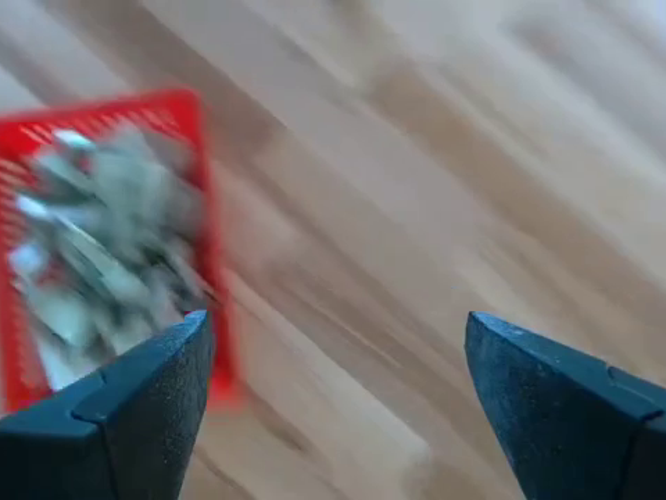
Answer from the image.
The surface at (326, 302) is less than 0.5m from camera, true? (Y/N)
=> Y
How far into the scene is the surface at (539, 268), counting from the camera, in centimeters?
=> 28.9cm
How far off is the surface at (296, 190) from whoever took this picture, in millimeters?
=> 280mm
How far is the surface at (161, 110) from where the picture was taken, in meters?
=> 0.231m
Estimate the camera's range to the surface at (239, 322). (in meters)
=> 0.272m
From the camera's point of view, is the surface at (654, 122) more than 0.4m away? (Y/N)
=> N
